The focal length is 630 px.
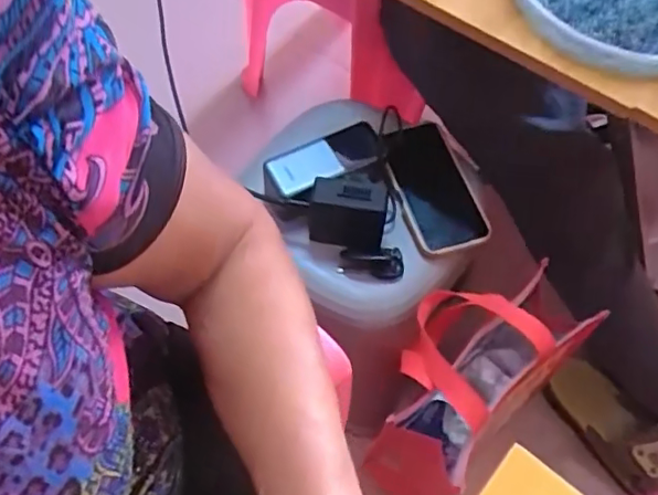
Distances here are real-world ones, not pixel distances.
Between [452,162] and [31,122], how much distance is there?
546 millimetres

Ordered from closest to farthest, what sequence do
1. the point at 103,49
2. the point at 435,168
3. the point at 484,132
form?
the point at 103,49, the point at 435,168, the point at 484,132

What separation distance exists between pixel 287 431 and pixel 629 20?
1.396 feet

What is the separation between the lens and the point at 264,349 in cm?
32.1

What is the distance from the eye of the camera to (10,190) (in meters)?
0.23

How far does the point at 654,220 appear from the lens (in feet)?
3.50

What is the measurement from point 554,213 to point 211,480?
1.803ft

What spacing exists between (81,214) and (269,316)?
0.374ft

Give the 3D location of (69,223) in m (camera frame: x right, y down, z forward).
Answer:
(-0.102, -0.009, 0.248)

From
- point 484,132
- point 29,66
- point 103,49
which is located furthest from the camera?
point 484,132

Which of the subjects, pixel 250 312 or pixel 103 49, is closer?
pixel 103 49

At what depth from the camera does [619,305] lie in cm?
82.6

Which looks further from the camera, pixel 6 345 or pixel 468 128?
pixel 468 128

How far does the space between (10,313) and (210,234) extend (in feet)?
0.39

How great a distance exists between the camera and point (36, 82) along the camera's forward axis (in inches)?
8.53

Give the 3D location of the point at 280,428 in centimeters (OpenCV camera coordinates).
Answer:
(-2.3, 8.7, 30.5)

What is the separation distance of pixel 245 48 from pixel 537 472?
91.1 centimetres

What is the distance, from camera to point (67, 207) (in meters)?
0.24

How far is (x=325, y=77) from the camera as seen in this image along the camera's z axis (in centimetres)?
124.4

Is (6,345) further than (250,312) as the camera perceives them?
No

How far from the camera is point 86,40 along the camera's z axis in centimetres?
24.1

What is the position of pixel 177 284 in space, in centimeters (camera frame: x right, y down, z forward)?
(-8.3, 2.0, 34.7)

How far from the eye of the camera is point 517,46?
0.53 m
